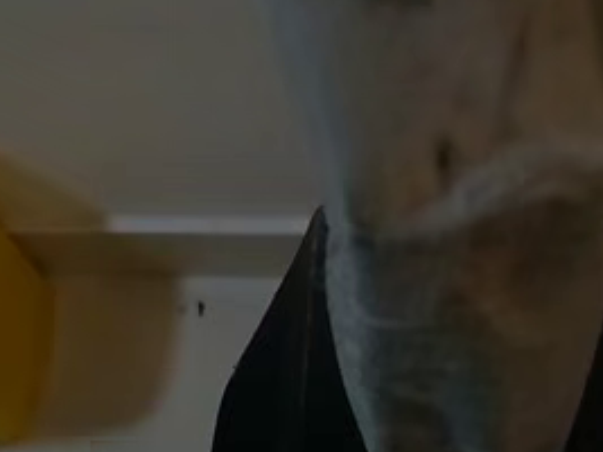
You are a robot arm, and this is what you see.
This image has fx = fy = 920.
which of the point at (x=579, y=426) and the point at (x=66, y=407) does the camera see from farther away point at (x=66, y=407)
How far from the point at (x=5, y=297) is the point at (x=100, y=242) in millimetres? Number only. 107
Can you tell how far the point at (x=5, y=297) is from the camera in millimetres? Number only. 954
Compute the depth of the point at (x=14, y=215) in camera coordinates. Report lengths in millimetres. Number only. 985
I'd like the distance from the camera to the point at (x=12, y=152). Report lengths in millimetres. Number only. 880
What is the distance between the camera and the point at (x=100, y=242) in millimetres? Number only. 1003
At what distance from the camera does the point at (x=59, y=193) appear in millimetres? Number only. 937
